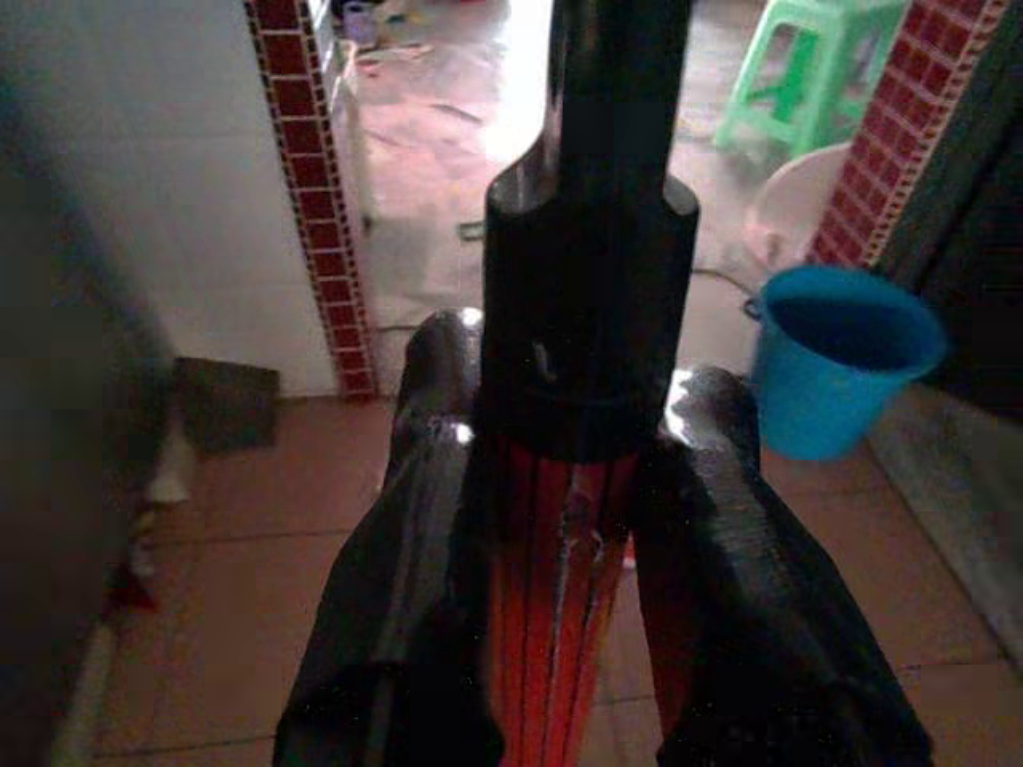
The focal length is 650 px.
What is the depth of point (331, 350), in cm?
108.2
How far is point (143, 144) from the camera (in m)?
0.835
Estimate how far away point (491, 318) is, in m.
0.070
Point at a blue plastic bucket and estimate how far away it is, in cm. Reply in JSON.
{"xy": [816, 379], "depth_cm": 94.6}
